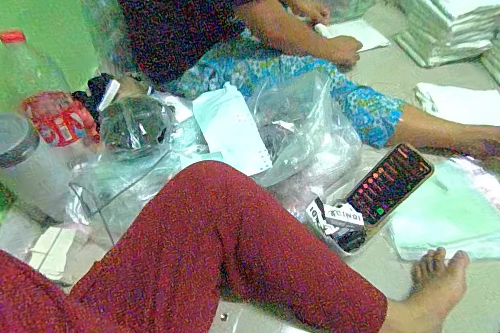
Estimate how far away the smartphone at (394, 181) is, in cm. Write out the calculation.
Opposite edges: (358, 212), (421, 154)
Physical size parallel to the image plane: about 15.7 cm
Apparent size = sqrt((421 - 358)^2 + (212 - 154)^2) = 86 px
Focal length: about 300 px
Depth = focal length * physical size / apparent size = 300 * 15.7 / 86 = 54.8 cm
